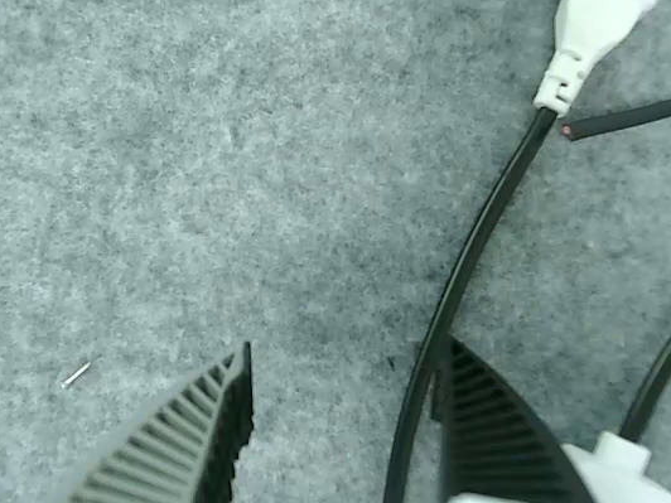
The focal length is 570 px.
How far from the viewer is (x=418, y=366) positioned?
15.7 centimetres

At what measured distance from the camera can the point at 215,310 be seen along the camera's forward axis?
0.515 ft

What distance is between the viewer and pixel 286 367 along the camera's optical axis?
0.517 ft

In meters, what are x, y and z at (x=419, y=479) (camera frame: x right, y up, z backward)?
(0.023, -0.063, -0.159)

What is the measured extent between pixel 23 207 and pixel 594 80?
0.540 feet

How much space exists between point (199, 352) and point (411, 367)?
0.194ft

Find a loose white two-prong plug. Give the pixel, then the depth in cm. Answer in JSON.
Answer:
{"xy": [593, 15], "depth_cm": 15.6}

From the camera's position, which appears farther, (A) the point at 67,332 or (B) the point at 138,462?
(A) the point at 67,332

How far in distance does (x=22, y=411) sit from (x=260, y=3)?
0.132 metres

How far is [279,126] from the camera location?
0.526ft

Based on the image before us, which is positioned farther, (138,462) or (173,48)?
(173,48)

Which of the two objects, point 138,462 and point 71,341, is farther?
point 71,341

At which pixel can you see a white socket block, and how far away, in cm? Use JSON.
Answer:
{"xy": [631, 494], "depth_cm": 14.2}

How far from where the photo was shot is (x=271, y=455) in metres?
0.156

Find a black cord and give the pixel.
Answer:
(460,286)

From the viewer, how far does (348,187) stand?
16.1cm

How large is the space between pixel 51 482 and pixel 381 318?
102mm

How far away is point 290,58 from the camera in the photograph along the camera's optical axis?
0.530 feet

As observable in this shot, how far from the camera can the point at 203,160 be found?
158 millimetres

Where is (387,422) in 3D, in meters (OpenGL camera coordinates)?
(0.015, -0.048, -0.159)
